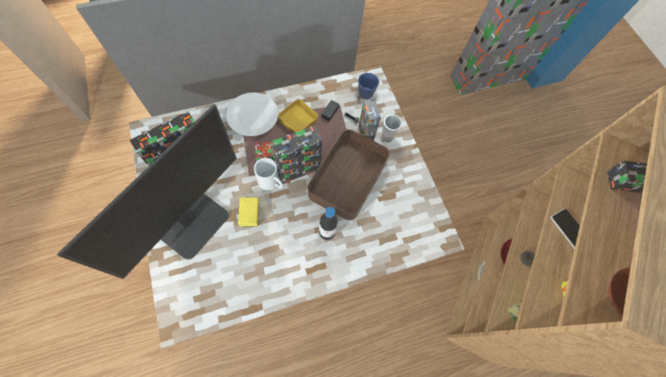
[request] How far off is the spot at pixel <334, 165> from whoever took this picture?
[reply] The camera is 1.48 metres from the spot at pixel <334, 165>.
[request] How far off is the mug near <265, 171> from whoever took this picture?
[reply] The camera is 1.45 metres from the mug near <265, 171>.
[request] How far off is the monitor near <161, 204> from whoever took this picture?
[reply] The camera is 1.10 metres from the monitor near <161, 204>.
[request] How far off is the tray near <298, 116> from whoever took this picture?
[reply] The camera is 1.55 metres from the tray near <298, 116>.
